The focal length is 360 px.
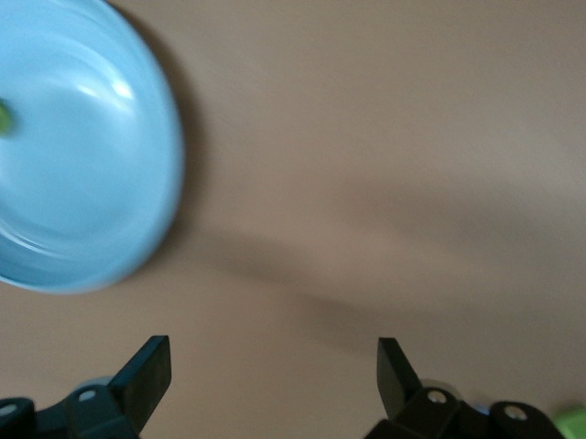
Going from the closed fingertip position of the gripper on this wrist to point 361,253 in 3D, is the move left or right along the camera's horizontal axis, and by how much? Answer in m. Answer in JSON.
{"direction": "right", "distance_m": 0.054}

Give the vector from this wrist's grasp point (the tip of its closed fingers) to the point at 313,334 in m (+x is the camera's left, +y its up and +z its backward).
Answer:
(-0.023, -0.017, -0.088)

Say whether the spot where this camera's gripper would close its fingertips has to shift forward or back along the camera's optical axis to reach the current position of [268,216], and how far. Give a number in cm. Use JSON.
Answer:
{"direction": "forward", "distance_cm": 7.2}

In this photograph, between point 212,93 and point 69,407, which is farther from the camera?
point 212,93

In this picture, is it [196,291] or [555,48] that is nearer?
[555,48]

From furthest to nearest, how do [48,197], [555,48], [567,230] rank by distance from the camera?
[48,197] > [567,230] > [555,48]

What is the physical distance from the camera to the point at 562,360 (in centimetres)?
24.0

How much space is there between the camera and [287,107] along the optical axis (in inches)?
8.64

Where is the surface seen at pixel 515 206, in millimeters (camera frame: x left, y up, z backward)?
(-137, 11, -220)

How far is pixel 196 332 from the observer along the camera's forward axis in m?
0.261

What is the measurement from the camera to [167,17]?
21.4cm

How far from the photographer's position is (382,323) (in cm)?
24.6

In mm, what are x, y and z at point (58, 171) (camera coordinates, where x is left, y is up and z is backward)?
(160, 35, -237)

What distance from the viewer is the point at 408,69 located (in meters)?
0.208

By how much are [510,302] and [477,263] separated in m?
0.036

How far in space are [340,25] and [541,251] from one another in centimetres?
18.9

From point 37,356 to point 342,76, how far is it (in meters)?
0.311

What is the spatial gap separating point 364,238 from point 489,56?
129 mm

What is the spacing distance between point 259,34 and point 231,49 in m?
0.020

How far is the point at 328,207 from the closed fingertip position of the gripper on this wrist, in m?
0.104

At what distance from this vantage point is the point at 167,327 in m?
0.262

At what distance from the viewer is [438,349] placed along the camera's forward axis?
0.247 meters

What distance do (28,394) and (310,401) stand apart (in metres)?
0.232

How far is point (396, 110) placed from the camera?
21.4 cm

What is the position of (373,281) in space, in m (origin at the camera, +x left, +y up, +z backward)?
(-0.052, -0.039, -0.240)

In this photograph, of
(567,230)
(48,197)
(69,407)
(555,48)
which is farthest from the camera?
(48,197)

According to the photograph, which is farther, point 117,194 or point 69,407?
point 117,194
